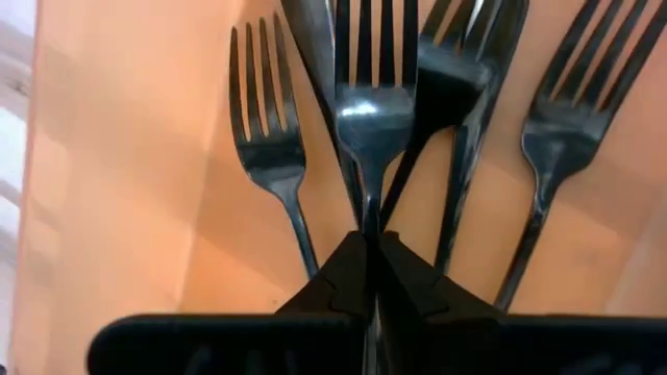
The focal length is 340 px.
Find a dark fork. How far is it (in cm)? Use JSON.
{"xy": [568, 123], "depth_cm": 11.3}
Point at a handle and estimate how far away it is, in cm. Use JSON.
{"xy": [290, 199], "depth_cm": 12.7}
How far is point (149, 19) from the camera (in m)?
0.152
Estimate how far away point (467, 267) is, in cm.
13.0
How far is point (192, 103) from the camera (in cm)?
15.3
